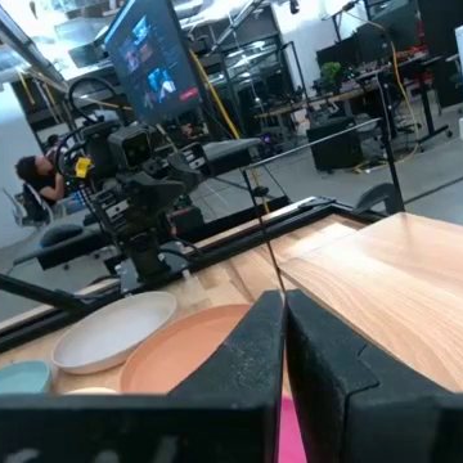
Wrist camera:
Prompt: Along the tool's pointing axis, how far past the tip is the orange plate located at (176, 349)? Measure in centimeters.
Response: Approx. 33.4 centimeters

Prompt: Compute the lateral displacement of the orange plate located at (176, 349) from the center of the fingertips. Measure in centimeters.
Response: Left: 9.9 centimeters

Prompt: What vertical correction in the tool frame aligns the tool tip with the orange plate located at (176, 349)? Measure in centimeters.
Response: Down: 25.7 centimeters

